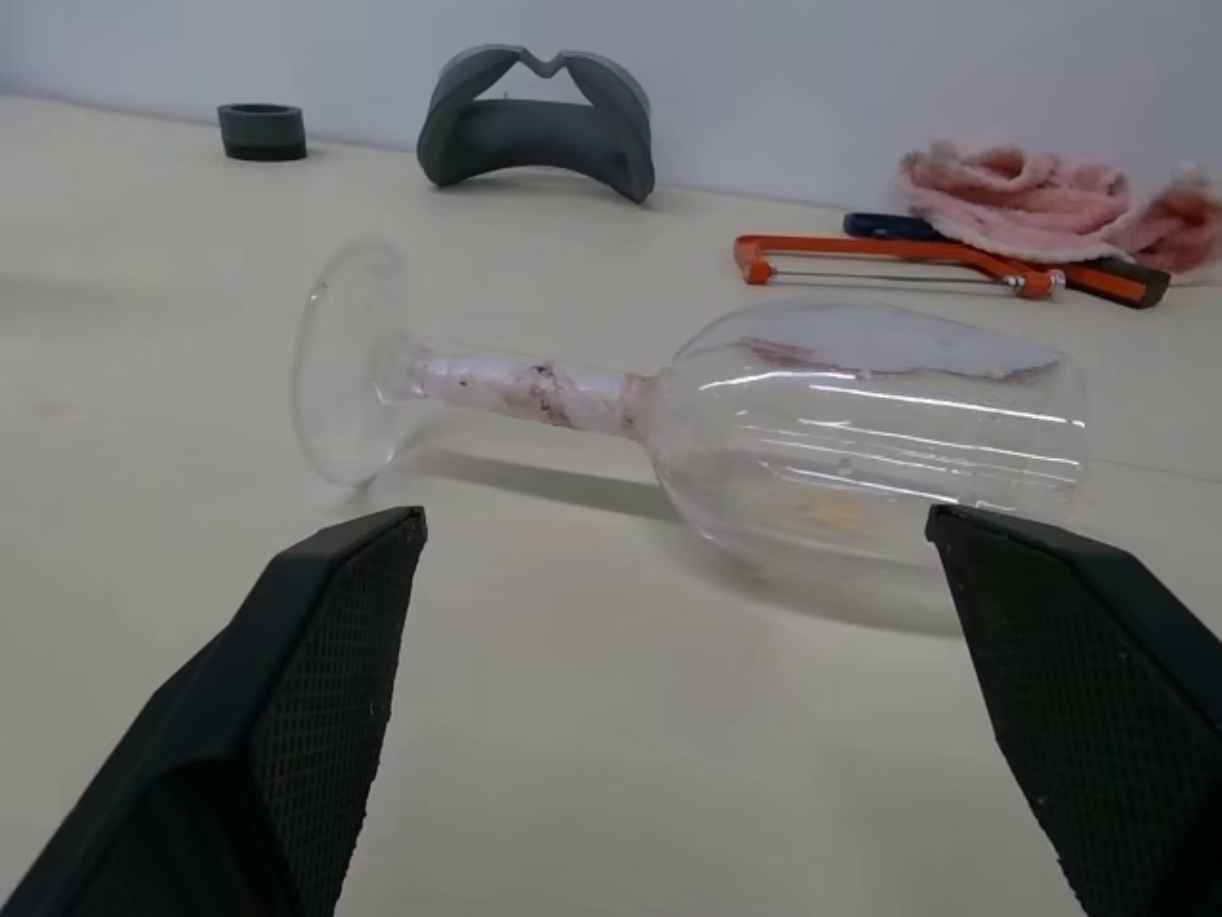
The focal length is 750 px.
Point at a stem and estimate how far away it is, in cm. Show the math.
Location: (548, 392)
Opposite edges: (507, 415), (516, 356)
Size in pixels = √((516 − 507)² + (415 − 356)²) = 60 px
Physical size ≈ 1.7 cm
Distance from the camera = focal length × physical size ÷ size in pixels = 750 × 1.7 ÷ 60 = 21.2 cm
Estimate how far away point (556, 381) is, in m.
0.21
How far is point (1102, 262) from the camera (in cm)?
45.8
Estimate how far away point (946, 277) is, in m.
0.47
